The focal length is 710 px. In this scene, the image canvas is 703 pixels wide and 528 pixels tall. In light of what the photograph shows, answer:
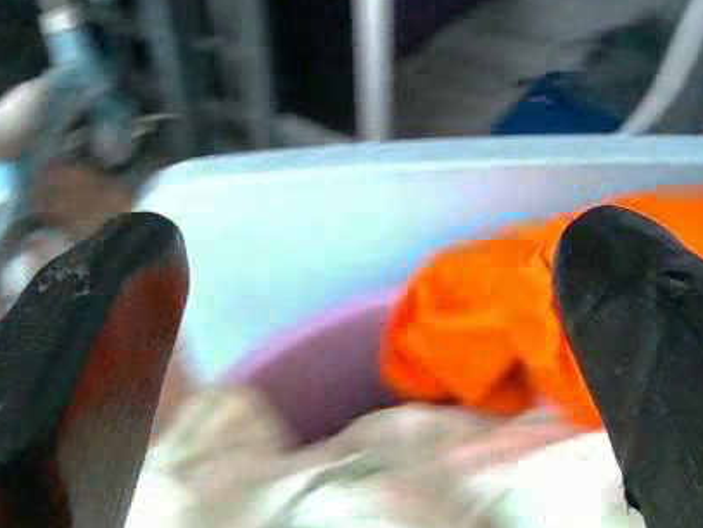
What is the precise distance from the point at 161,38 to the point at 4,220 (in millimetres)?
389

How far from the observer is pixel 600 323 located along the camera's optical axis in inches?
3.62

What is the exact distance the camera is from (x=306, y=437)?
0.351m

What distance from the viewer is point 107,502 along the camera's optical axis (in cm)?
7.4

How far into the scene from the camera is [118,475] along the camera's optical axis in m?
0.077

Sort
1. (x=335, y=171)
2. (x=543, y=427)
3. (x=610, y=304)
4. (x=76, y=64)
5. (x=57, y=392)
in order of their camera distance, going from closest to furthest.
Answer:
(x=57, y=392)
(x=610, y=304)
(x=543, y=427)
(x=335, y=171)
(x=76, y=64)

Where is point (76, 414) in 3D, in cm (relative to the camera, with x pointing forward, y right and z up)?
(6.4, -2.5, -1.4)

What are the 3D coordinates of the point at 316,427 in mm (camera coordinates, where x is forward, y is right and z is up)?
(357, -17, -82)

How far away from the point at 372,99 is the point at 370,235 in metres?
0.796

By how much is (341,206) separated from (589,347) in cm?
29.4

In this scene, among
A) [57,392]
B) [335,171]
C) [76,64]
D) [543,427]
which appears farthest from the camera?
[76,64]

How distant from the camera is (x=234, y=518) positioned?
0.280m

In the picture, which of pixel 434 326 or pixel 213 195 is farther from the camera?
pixel 213 195

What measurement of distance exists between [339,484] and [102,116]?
1.096 m

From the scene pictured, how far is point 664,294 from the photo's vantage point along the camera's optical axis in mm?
77

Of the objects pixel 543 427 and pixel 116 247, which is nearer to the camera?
pixel 116 247

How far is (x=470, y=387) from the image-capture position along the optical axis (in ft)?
1.031

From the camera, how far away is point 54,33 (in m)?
1.114

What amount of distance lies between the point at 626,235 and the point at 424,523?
0.188 m

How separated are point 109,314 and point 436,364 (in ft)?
0.870

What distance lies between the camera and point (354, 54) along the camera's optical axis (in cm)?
114.3

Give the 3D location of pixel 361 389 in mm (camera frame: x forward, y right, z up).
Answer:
(368, 5, -64)
